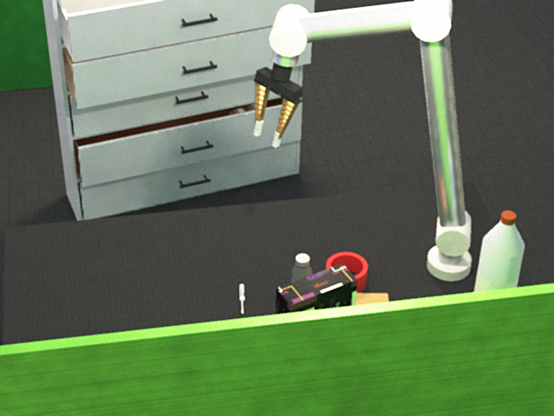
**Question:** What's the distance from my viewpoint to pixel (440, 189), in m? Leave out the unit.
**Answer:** 2.6

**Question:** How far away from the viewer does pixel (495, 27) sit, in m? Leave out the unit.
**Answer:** 4.9

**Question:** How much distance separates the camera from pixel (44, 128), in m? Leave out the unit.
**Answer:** 4.3

